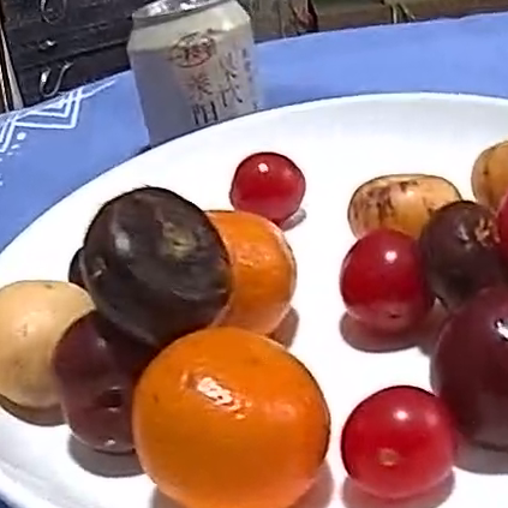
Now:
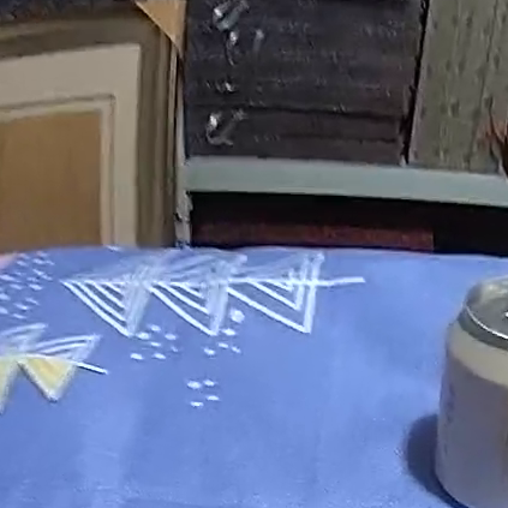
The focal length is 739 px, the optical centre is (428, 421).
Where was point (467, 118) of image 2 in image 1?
[270, 10]
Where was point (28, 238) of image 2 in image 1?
out of view
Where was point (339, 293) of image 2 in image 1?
[98, 96]
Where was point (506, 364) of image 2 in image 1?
[159, 33]
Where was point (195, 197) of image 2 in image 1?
hidden
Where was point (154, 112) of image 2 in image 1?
out of view
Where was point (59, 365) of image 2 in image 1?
out of view
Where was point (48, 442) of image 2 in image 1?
out of view
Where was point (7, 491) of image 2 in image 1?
out of view
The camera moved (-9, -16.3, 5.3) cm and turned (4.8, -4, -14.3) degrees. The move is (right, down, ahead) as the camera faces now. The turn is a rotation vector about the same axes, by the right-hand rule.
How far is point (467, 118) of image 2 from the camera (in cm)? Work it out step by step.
Match in image 1: (270, 10)
Lens distortion: too large to triangulate
Depth ≈ 117.5 cm
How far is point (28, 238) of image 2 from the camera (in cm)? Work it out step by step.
Match in image 1: out of view, so can't triangulate
Depth ≈ 108.5 cm
